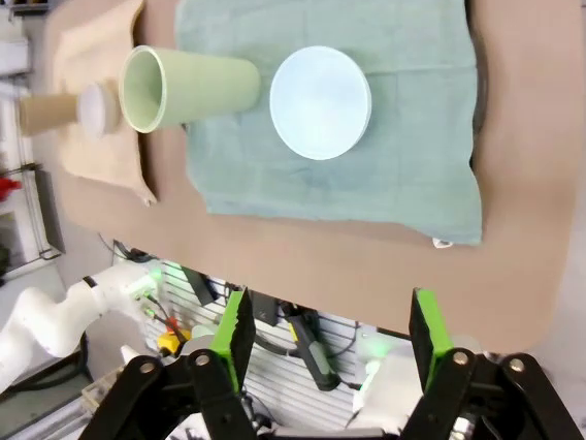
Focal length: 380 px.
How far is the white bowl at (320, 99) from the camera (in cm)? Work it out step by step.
True size ≈ 11.5 cm
Opposite edges: (320, 46), (320, 159)
Size in the image = 159 - 46 = 113 px
Distance = focal length × true size / size in the image = 380 × 11.5 / 113 = 38.7 cm
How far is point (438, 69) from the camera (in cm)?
34.8
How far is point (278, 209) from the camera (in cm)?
49.3
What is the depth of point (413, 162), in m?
0.386
